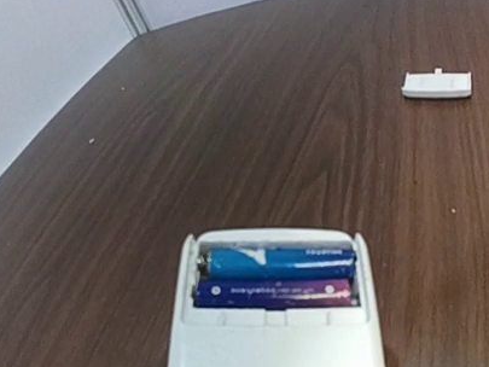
the blue battery at (221, 262) max extent ... 0.04 meters.
viewer distance to the blue battery at (221, 262) ... 0.11 meters.
